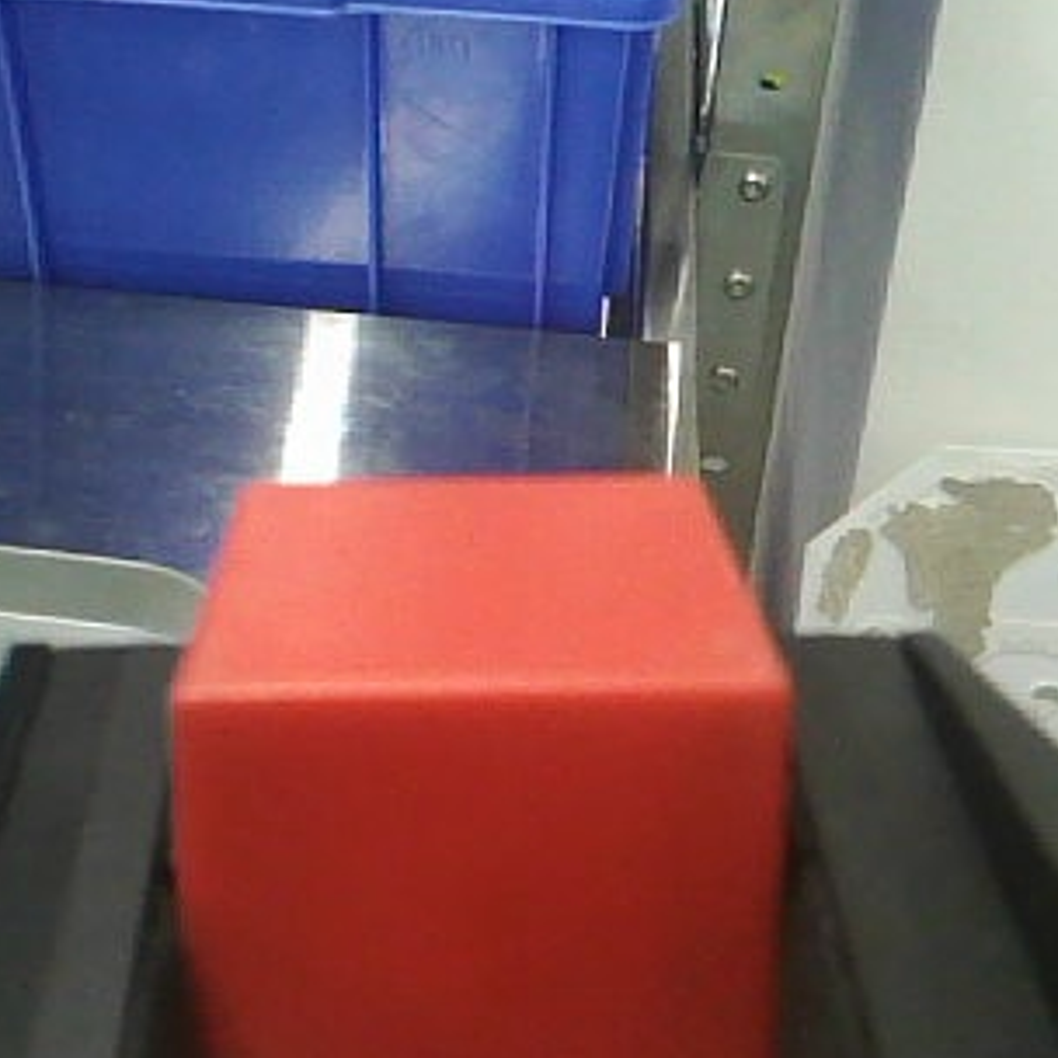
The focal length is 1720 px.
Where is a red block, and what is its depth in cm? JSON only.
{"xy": [485, 711], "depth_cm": 8.9}
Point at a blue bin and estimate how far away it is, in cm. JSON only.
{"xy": [360, 88], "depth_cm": 61.4}
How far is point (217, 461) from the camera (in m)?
0.55
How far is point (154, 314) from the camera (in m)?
0.64
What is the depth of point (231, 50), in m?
0.61
